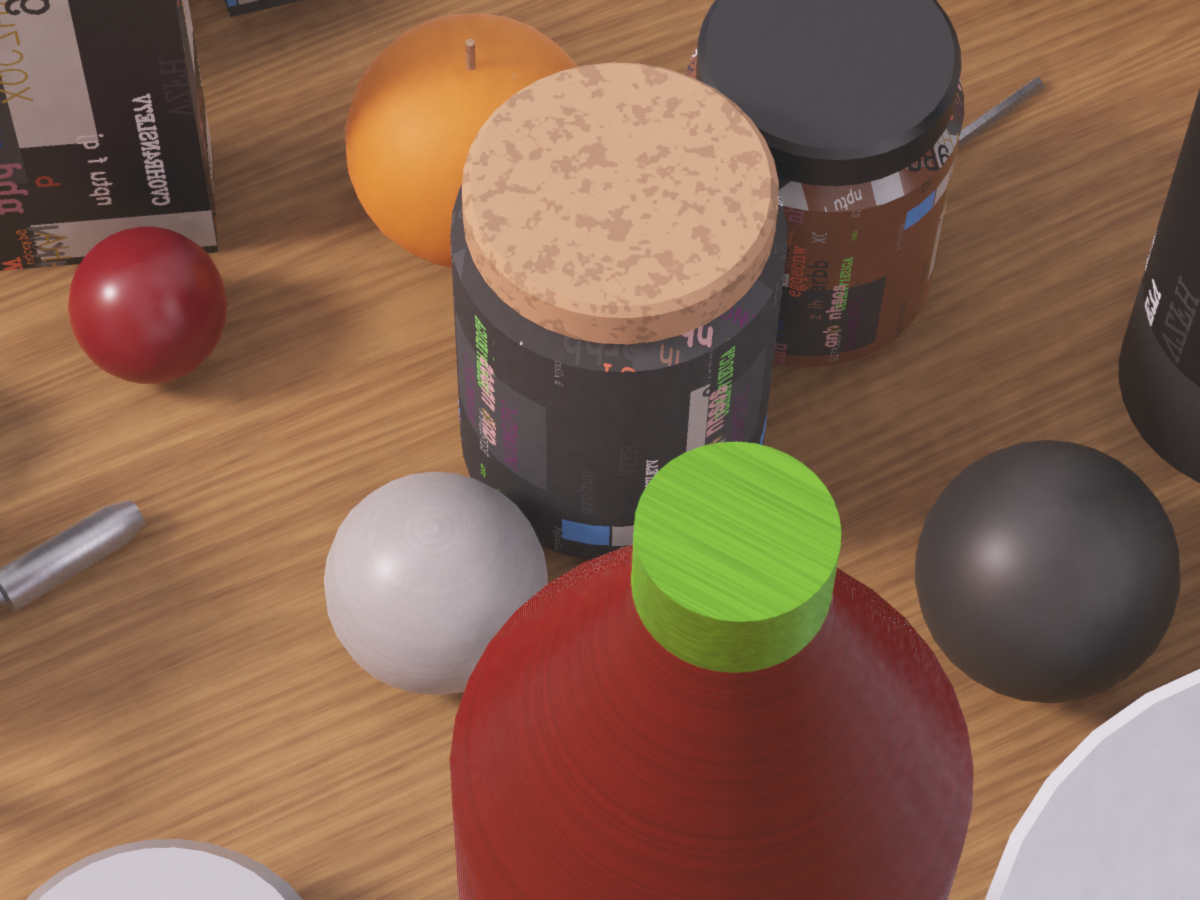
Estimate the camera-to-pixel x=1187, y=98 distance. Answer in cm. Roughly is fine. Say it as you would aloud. eighty-six centimetres
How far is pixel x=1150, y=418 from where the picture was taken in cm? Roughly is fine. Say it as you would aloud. seventy-eight centimetres
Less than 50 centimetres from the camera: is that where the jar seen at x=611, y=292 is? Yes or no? no
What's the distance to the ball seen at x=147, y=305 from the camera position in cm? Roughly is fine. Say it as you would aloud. seventy-six centimetres
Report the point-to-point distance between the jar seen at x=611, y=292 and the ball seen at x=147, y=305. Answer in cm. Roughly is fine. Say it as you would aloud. fifteen centimetres
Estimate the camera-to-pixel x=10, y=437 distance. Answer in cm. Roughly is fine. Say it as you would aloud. seventy-nine centimetres
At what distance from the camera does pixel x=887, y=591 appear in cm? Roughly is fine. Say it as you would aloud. seventy-seven centimetres
